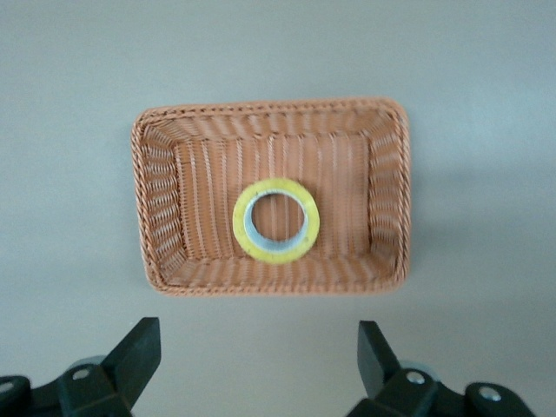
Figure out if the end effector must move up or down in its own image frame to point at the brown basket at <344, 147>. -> up
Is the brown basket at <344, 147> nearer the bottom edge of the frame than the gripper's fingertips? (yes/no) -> No
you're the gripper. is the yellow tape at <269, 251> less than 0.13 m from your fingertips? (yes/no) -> No
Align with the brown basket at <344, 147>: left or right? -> right
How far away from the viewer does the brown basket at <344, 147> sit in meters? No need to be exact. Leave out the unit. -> 0.47
